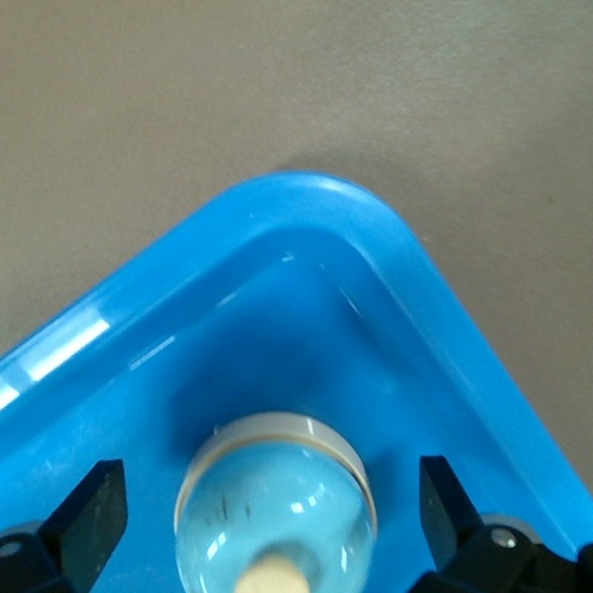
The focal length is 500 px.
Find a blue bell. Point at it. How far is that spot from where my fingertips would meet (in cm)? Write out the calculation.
Where the fingertips would meet: pixel (272, 467), depth: about 16.4 cm
Blue bell: pixel (275, 516), depth: about 13.1 cm
Forward = object depth - fingertip depth = 13.1 - 16.4 = -3.3 cm
Right of the fingertips: about 0.3 cm
Down from the fingertips: about 0.1 cm
Straight-line distance = sqrt(forward^2 + right^2 + down^2) = sqrt((-3.3)^2 + 0.3^2 + 0.1^2) = 3.3 cm
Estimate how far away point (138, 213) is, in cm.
15.4
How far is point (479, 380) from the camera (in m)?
0.132
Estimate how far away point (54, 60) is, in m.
0.148
